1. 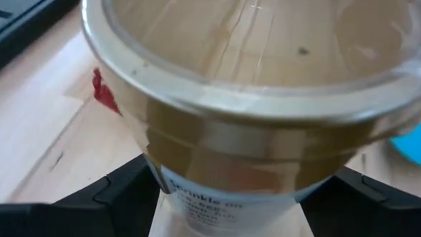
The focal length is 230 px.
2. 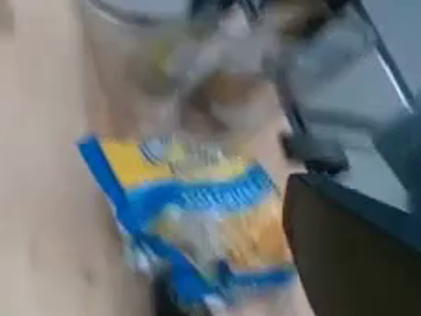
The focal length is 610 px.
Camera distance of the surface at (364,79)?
Around 2323 millimetres.
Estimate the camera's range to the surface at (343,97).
Maybe 2181 millimetres.
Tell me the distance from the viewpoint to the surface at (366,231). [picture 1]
The camera is 62 millimetres from the surface at (366,231).
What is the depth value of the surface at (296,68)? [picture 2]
451 millimetres from the camera.
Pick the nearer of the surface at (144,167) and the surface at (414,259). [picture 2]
That would be the surface at (414,259).
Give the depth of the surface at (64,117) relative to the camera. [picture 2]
I'd say 403 millimetres.
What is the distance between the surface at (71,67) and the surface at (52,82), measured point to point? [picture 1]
It's about 21 millimetres.
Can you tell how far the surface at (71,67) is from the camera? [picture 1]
It's roughly 208 millimetres from the lens.
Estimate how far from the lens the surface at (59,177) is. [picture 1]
I'd say 149 millimetres.
